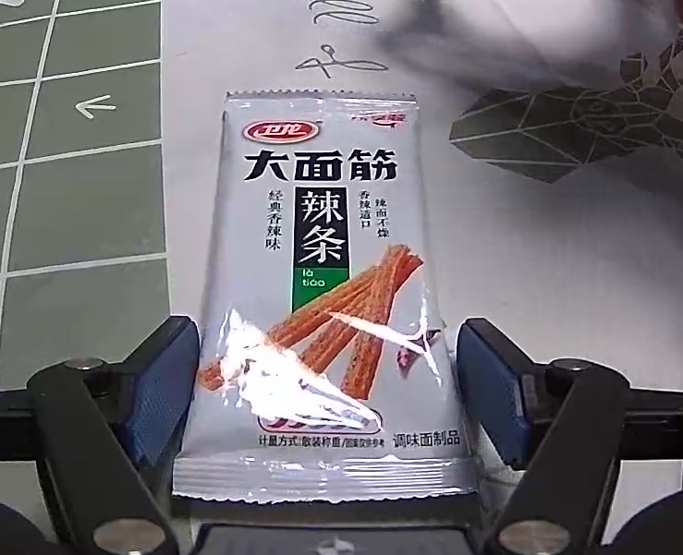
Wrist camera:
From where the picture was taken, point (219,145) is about 21.7 centimetres away.
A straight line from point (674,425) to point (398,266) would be 9.3 centimetres long.
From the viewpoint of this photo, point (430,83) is 23.8 centimetres away.
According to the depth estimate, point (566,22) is 26.8 centimetres from the camera.
